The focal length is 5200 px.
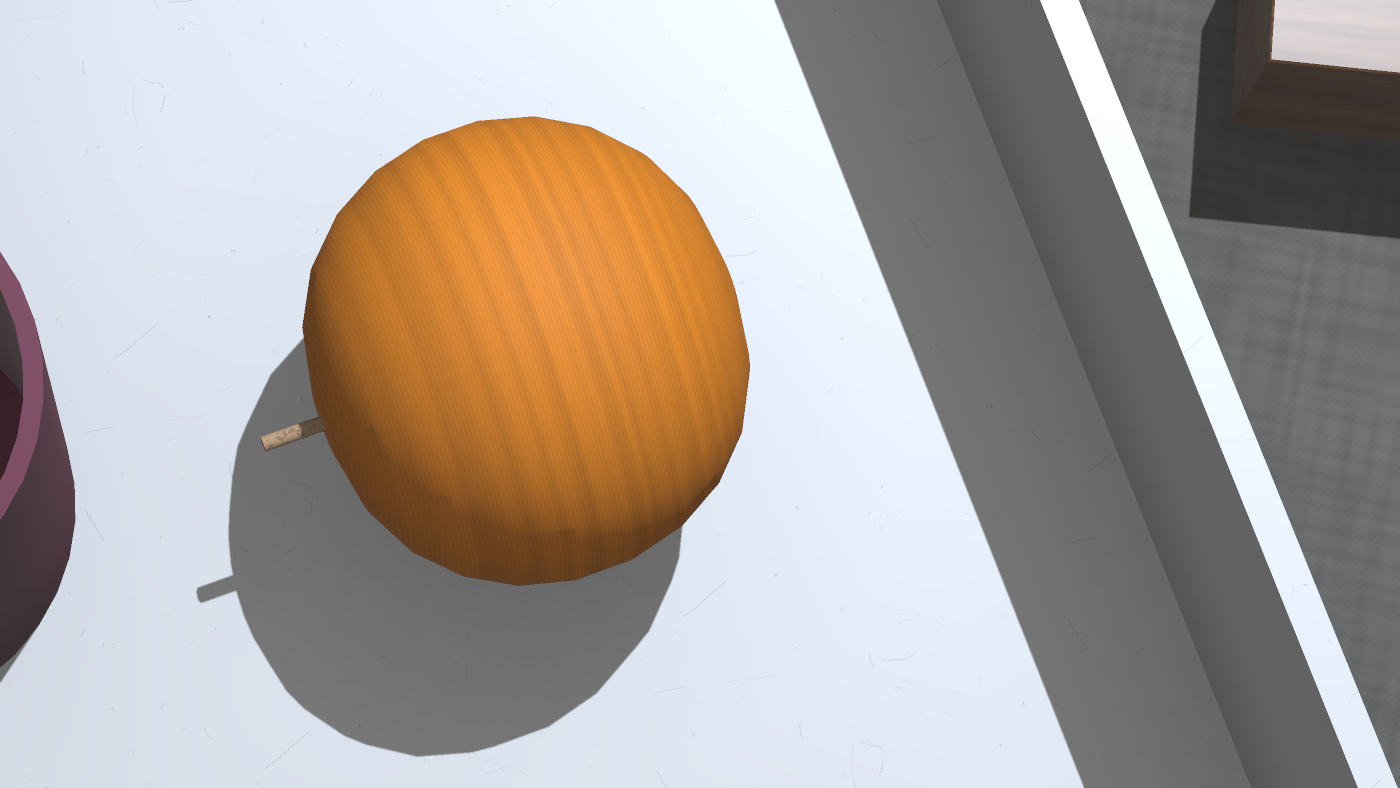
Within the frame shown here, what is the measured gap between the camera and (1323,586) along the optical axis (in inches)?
34.54

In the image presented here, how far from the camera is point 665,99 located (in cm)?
88.5

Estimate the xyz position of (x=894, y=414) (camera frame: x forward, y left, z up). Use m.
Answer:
(0.876, -0.033, -0.003)

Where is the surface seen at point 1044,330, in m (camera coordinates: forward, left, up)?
(0.881, -0.058, 0.011)

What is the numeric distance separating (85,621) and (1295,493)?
205 mm

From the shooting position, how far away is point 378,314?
0.806 m

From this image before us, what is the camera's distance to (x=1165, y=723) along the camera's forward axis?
2.846 feet

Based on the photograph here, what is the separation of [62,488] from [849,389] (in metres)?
0.137

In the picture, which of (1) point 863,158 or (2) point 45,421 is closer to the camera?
(2) point 45,421

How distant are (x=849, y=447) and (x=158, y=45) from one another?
13.6 cm

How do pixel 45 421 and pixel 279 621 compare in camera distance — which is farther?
pixel 279 621

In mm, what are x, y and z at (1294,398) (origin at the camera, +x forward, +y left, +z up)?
(884, -101, -1)

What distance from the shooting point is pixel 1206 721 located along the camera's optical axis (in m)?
0.868

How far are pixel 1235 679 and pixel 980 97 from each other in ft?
0.363

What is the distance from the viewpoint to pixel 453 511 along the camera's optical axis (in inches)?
31.88

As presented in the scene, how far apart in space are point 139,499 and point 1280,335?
0.641 ft

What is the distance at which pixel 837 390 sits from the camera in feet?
2.874

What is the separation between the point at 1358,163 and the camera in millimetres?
894

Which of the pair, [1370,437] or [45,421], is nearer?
[45,421]

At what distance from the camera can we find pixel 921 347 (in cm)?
87.8

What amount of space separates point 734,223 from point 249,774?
0.124 meters
